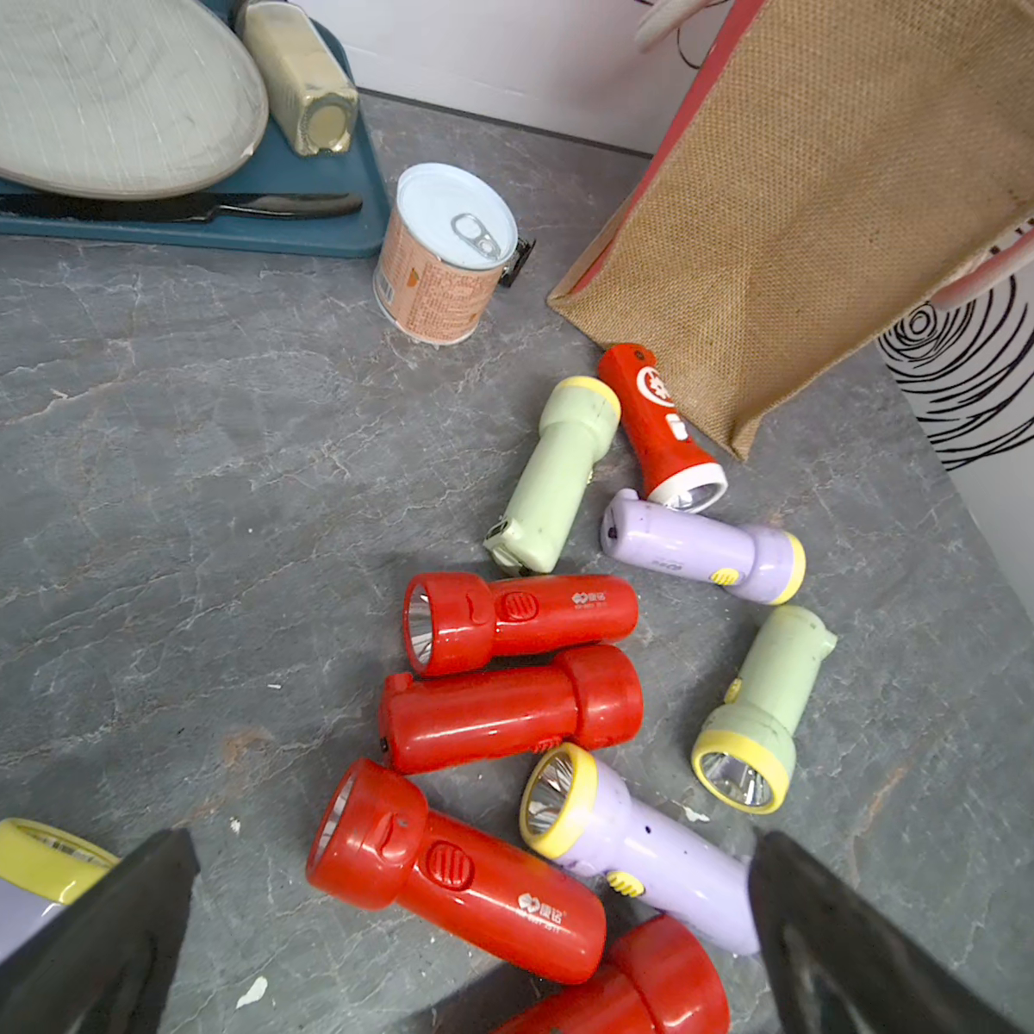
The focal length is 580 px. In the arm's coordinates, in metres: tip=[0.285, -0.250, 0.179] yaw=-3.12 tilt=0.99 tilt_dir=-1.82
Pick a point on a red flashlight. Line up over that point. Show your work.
Red flashlight: at (393, 852)
Going straight down, the gripper lands at: (328, 845)
Error right in the image ≈ 0.023 m
Error up in the image ≈ -0.002 m
Image right, in the arm's axes = (cos(yaw), sin(yaw)) = (cos(-3.12), sin(-3.12)) = (-1.000, -0.022)
Image up, in the arm's axes = (-sin(yaw), cos(yaw)) = (0.022, -1.000)
Move = error right × image right + error up × image up = 0.023 × (-1.000, -0.022) + (-0.002) × (0.022, -1.000) = (-0.023, 0.001) m
New position = tip + move = (0.285, -0.250) + (-0.023, 0.001) = (0.262, -0.249) m
Distance to move = √((-0.023)² + 0.001²) = 0.023 m
Lined up before moving (within 0.02 m)? 0.023 ≥ 0.02, so no
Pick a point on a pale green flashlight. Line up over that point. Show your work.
Pale green flashlight: at (525, 540)
Going straight down, the gripper lands at: (328, 845)
Error right in the image ≈ 0.087 m
Error up in the image ≈ 0.130 m
Image right, in the arm's axes = (cos(yaw), sin(yaw)) = (cos(-3.12), sin(-3.12)) = (-1.000, -0.022)
Image up, in the arm's axes = (-sin(yaw), cos(yaw)) = (0.022, -1.000)
Move = error right × image right + error up × image up = 0.087 × (-1.000, -0.022) + 0.130 × (0.022, -1.000) = (-0.084, -0.132) m
New position = tip + move = (0.285, -0.250) + (-0.084, -0.132) = (0.201, -0.382) m
Distance to move = √((-0.084)² + (-0.132)²) = 0.156 m
Lined up before moving (within 0.02 m)? 0.156 ≥ 0.02, so no
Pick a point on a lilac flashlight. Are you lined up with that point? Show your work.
Lilac flashlight: at (749, 557)
Going straight down, the gripper lands at: (328, 845)
Error right in the image ≈ 0.233 m
Error up in the image ≈ 0.142 m
Image right, in the arm's axes = (cos(yaw), sin(yaw)) = (cos(-3.12), sin(-3.12)) = (-1.000, -0.022)
Image up, in the arm's axes = (-sin(yaw), cos(yaw)) = (0.022, -1.000)
Move = error right × image right + error up × image up = 0.233 × (-1.000, -0.022) + 0.142 × (0.022, -1.000) = (-0.230, -0.147) m
New position = tip + move = (0.285, -0.250) + (-0.230, -0.147) = (0.055, -0.397) m
Distance to move = √((-0.230)² + (-0.147)²) = 0.273 m
Lined up (within 0.02 m)? 0.273 ≥ 0.02, so no
